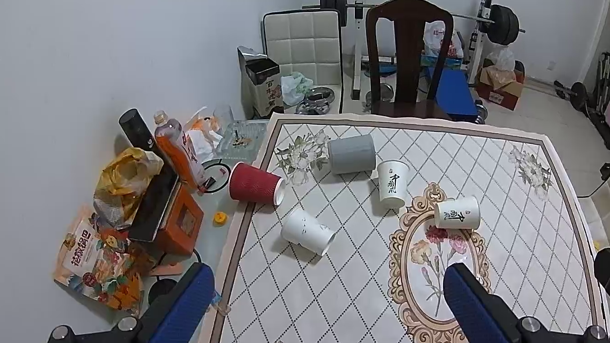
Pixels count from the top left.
- In 'from the camera, the red ribbed cup at <250, 183> is on the ___ of the ornate medallion', which option is incorrect, left or right?
- Right
- Which direction, left or right, would a camera pan that heads toward the ornate medallion?
- Right
- If the photo is cropped starting at the upper edge, would the white paper cup at <300, 228> be removed before the grey cup at <351, 154>?
- No
- Starting at the grey cup at <351, 154> and applying the offset to the red ribbed cup at <250, 183> twice, on which side of the red ribbed cup at <250, 183> do you land, left or right?
- Left
